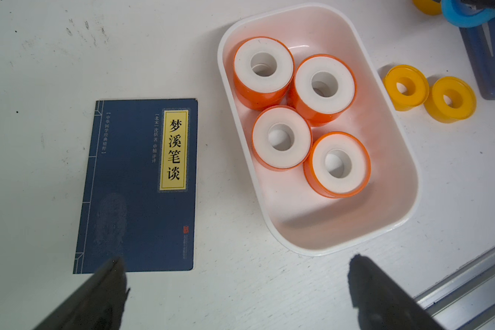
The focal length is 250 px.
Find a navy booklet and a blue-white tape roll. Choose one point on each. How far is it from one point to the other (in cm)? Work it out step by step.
Navy booklet: pixel (139, 186), depth: about 28.8 cm
Blue-white tape roll: pixel (454, 9), depth: about 27.4 cm
Gap in the image plane: about 39.5 cm
Depth gap = 28.8 - 27.4 = 1.4 cm
Distance = sqrt(gap in the image plane^2 + depth gap^2) = sqrt(39.5^2 + 1.4^2) = 39.5 cm
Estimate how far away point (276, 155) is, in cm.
28.4
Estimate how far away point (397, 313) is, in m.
0.067
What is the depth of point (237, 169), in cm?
30.5
